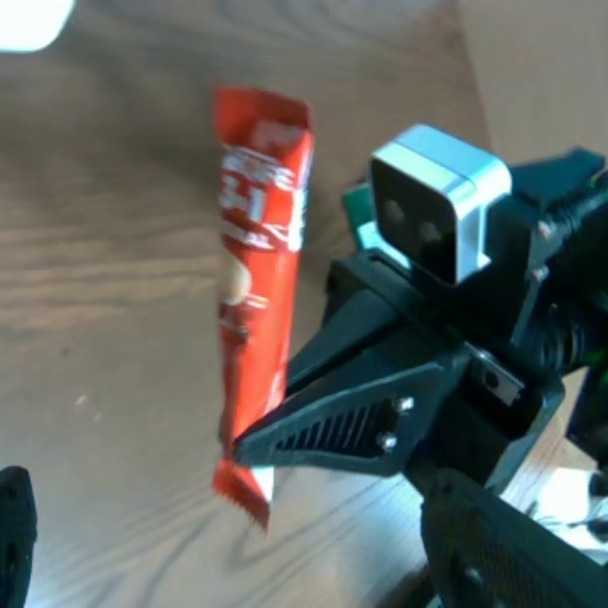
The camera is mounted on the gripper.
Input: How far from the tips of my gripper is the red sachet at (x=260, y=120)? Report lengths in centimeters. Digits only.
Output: 8.8
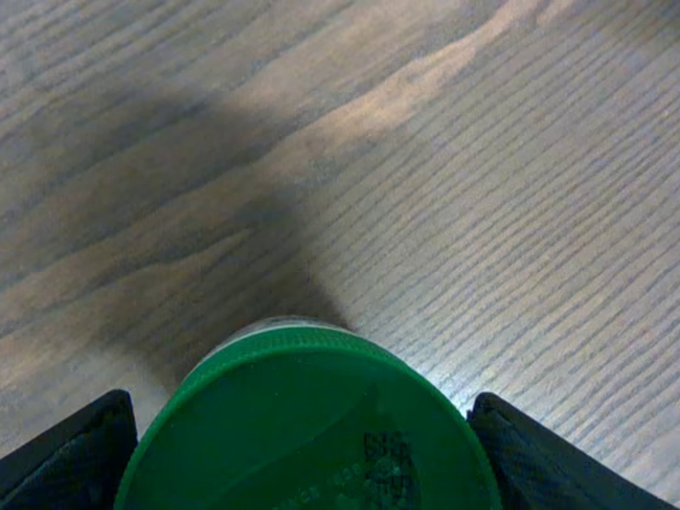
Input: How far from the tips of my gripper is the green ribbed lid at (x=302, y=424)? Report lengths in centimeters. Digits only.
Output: 1.4
